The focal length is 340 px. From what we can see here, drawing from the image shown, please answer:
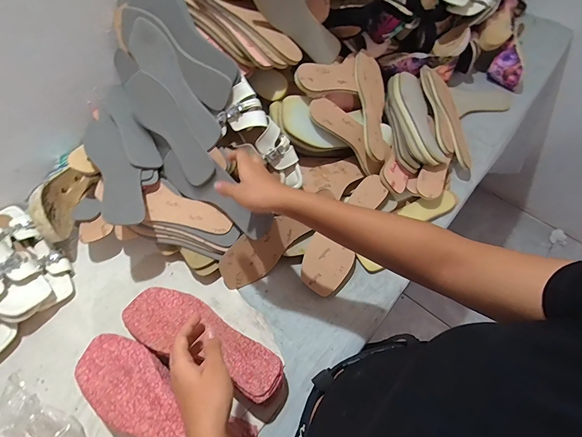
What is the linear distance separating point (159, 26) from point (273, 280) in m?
0.478

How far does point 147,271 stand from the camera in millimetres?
626

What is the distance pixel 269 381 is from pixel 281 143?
0.371m

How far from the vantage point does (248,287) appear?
60.2cm

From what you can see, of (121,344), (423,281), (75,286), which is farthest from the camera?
(75,286)

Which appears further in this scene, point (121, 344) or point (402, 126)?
point (402, 126)

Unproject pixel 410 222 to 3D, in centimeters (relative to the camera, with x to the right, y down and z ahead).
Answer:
(14.0, 0.5, 38.6)

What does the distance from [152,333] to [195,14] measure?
51.6 centimetres

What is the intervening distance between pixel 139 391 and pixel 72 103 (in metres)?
0.578

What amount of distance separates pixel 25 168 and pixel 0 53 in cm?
20.9

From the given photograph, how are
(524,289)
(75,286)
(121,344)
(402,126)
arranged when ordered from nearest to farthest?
(524,289), (121,344), (75,286), (402,126)

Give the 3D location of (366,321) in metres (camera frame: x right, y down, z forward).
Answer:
(0.130, 0.176, 0.573)

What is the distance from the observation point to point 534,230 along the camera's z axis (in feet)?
5.013

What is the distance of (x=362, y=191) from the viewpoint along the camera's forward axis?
63.3 centimetres

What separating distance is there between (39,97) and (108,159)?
24.2cm

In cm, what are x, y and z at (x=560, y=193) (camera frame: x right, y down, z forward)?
(123.3, -11.4, 149.7)

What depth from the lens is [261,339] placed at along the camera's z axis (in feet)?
1.817

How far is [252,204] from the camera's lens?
429mm

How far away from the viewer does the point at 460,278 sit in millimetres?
331

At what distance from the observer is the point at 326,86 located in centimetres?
60.6

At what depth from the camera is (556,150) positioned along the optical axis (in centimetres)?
137.6

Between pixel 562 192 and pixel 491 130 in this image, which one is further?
pixel 562 192

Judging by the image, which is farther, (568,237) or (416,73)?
(568,237)
